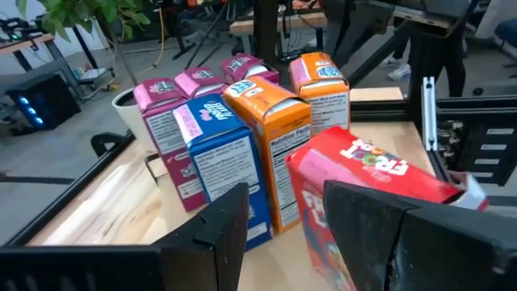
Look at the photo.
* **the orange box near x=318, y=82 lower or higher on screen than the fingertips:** higher
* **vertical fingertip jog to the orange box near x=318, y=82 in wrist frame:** 34 mm up
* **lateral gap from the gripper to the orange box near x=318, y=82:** 35 mm to the right
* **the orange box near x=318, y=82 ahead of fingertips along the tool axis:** 115 mm
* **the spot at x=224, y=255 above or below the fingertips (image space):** below
